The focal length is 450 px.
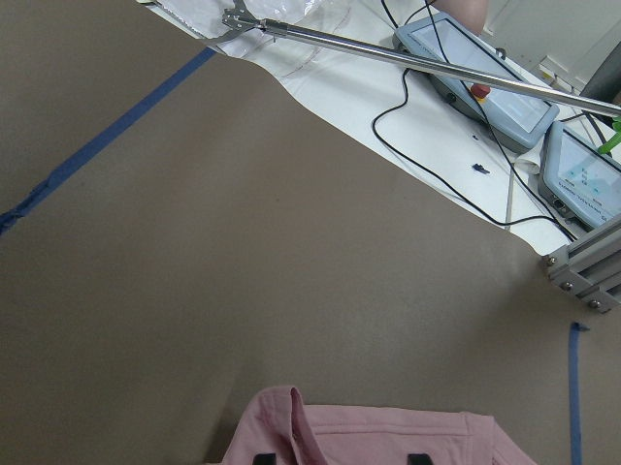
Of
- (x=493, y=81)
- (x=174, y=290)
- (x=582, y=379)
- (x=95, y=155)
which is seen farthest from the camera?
(x=493, y=81)

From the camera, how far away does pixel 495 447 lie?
0.298 metres

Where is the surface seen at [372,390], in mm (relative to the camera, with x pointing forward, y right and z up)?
(284, 38, -98)

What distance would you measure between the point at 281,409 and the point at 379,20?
76.1 centimetres

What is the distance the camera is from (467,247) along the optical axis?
39.8 cm

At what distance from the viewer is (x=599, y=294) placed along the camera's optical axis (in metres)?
0.404

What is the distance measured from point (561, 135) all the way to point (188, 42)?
0.679 m

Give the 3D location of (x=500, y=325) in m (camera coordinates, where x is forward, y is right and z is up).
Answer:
(0.362, 0.152, -0.072)

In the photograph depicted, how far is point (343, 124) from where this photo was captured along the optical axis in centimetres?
60.2

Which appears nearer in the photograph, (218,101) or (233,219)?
(233,219)

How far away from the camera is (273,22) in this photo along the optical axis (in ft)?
1.954

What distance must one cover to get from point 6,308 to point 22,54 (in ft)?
0.638

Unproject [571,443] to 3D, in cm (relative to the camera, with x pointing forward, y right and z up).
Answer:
(32.6, 18.9, -15.1)

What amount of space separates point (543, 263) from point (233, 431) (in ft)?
1.081

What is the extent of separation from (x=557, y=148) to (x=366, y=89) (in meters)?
0.350

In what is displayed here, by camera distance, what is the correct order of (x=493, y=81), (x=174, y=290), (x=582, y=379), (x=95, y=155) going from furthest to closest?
(x=493, y=81)
(x=582, y=379)
(x=95, y=155)
(x=174, y=290)

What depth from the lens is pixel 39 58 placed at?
32.0cm

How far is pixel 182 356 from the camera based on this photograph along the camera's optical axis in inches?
9.78

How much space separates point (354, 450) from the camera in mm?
258

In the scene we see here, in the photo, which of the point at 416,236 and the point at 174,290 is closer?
the point at 174,290

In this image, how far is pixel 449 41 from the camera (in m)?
0.834

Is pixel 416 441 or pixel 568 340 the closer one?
pixel 416 441

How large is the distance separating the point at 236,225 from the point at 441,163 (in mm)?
422
